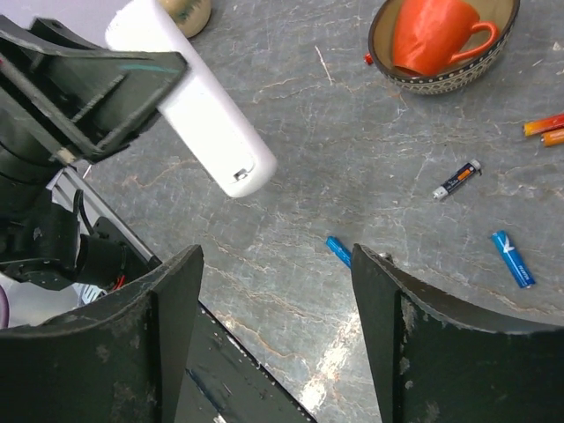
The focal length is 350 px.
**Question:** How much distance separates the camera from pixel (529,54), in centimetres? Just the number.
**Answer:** 28.9

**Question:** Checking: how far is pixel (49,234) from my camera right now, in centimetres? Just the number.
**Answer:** 37.1

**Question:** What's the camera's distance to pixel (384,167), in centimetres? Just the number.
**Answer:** 32.7

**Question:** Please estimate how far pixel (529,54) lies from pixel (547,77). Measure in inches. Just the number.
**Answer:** 1.1

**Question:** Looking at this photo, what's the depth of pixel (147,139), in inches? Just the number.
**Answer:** 21.7

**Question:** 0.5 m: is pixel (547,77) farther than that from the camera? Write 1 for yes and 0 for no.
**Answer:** 0

